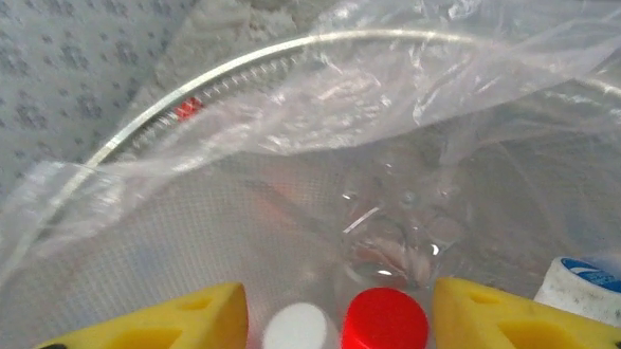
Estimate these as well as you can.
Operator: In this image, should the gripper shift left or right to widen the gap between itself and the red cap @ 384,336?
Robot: Left
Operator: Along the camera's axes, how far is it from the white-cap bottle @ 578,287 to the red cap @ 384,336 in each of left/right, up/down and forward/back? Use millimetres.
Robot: Left by 75 millimeters; down by 11 millimeters; back by 15 millimeters
